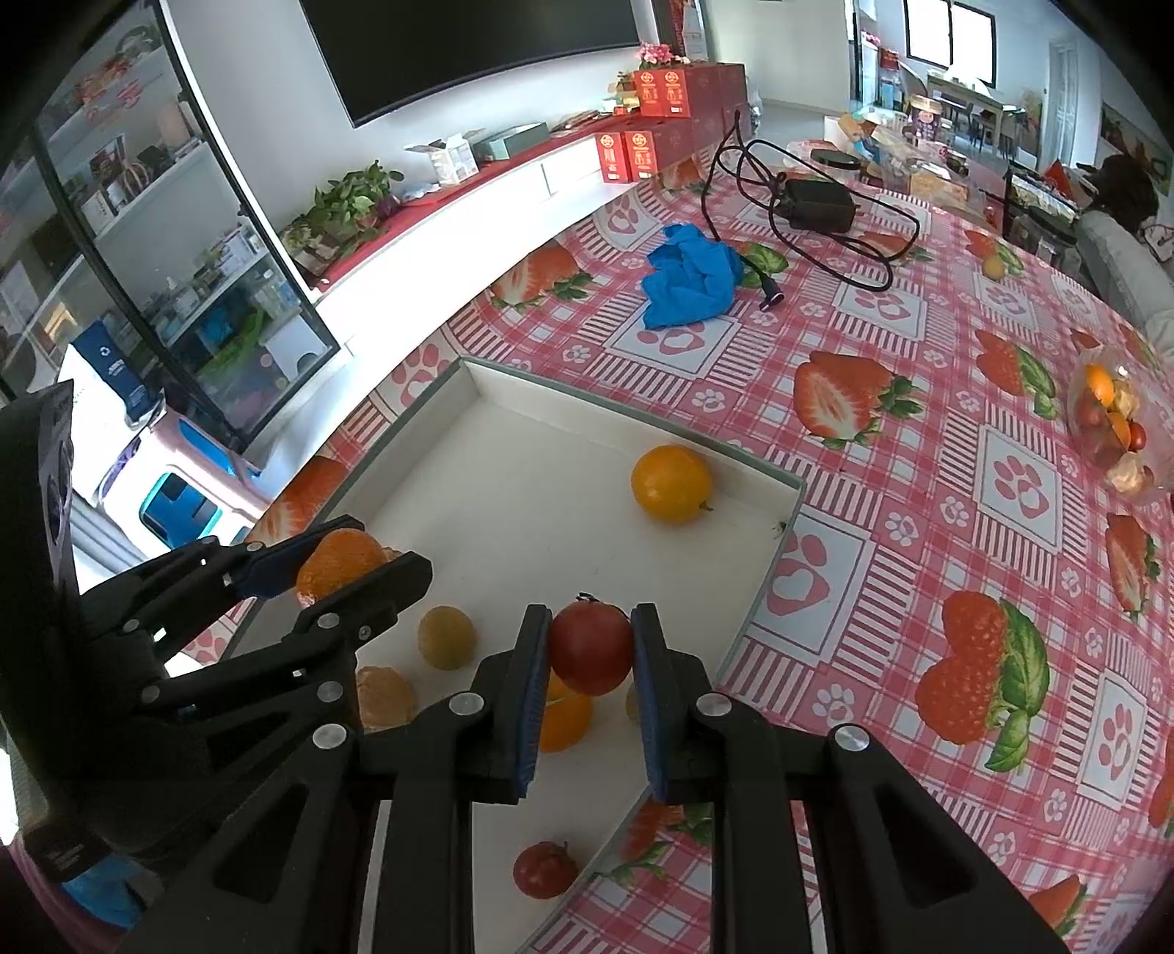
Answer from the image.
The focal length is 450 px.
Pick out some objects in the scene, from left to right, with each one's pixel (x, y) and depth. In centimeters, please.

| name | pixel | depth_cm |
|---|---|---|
| green potted plant | [349, 213] | 113.7 |
| white tray | [513, 485] | 23.9 |
| orange fruit | [567, 713] | 14.9 |
| red gift box | [615, 164] | 173.0 |
| red gift box | [653, 147] | 158.8 |
| orange fruit | [673, 483] | 19.2 |
| blue crumpled cloth | [695, 277] | 30.5 |
| black power adapter | [824, 205] | 31.6 |

